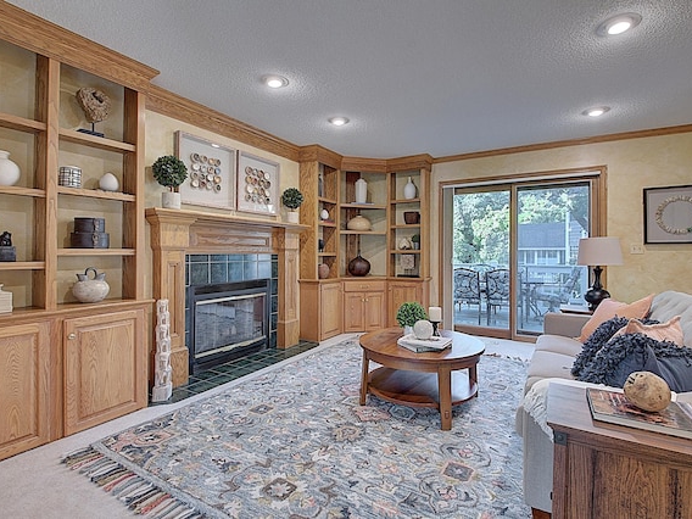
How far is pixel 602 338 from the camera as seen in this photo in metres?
2.10

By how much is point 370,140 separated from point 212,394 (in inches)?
129

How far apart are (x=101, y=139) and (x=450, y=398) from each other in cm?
301

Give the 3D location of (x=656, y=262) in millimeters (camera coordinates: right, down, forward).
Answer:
(3412, 33, 4038)

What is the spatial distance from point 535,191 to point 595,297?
1681 millimetres

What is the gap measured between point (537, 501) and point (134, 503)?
1792mm

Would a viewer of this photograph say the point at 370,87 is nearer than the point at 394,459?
No

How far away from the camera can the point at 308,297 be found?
4992mm

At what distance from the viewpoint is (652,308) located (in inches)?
107

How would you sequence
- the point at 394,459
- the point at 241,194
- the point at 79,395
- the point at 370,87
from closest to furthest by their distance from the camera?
the point at 394,459
the point at 79,395
the point at 370,87
the point at 241,194

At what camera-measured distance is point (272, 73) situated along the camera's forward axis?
287 cm

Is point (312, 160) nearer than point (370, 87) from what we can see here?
No

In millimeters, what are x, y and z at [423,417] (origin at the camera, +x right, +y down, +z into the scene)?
(552, 1120, 2652)

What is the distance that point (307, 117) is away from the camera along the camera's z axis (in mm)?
3816

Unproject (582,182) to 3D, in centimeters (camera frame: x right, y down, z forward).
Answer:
(295, -96, 459)

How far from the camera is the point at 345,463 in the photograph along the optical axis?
208 cm

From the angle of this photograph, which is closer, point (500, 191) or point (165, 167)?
point (165, 167)

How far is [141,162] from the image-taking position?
9.59 ft

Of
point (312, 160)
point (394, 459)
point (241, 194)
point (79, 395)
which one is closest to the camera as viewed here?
point (394, 459)

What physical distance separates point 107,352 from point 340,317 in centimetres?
316

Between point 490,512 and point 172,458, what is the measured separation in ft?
5.53

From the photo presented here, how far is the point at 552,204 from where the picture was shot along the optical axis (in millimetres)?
4835

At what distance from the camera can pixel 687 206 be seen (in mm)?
3863
